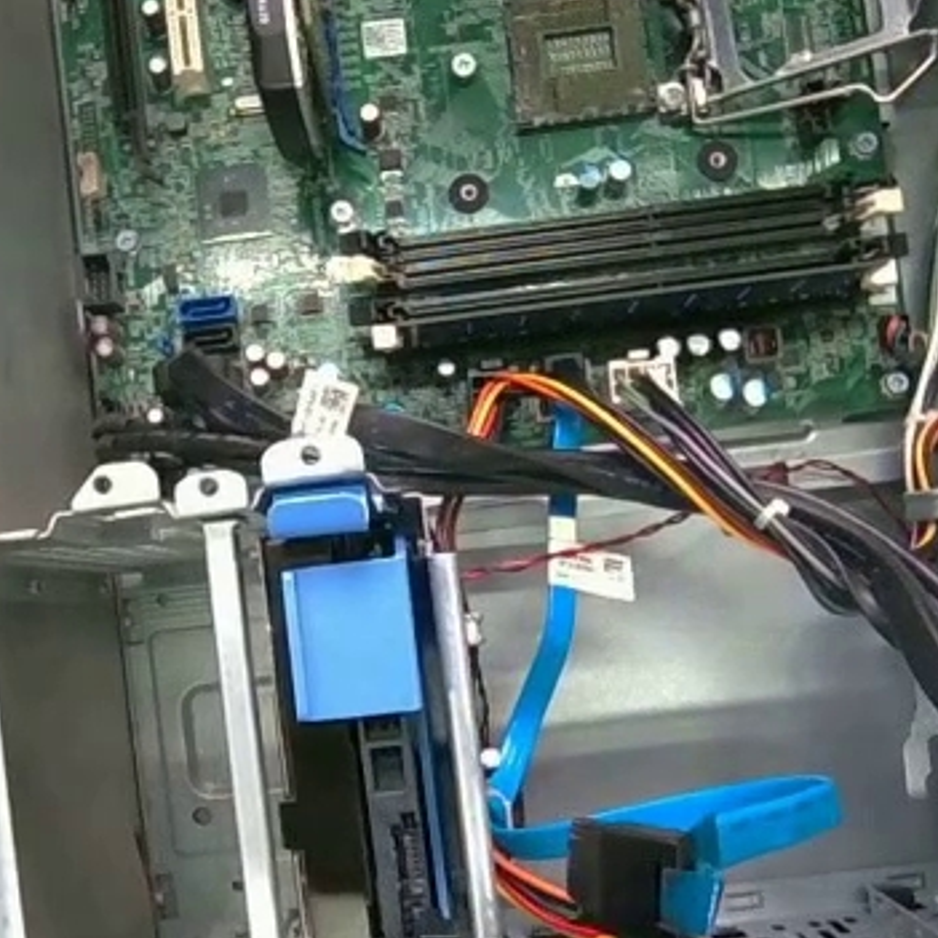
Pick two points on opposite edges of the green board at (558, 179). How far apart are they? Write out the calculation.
Physical size ≈ 24.1 cm
Opposite edges: (76, 179), (883, 179)
Size in the image = 883 - 76 = 807 px
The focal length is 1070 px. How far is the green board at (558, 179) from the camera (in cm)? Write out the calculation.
Distance from the camera = focal length * physical size / size in the image = 1070 * 24.1 / 807 = 32.0 cm
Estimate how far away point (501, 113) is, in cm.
32.0
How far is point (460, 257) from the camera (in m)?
0.31
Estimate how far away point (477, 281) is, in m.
0.31
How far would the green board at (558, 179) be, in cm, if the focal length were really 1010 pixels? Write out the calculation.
Distance from the camera = focal length * physical size / size in the image = 1010 * 24.1 / 807 = 30.2 cm
